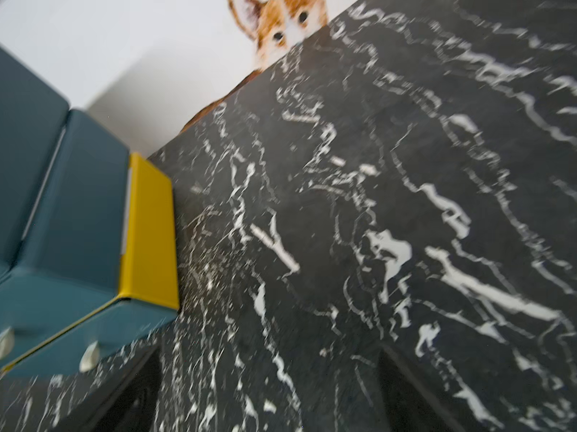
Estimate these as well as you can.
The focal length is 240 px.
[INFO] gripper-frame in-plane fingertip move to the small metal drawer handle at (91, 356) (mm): 188 left, 145 down
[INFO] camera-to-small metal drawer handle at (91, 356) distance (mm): 253
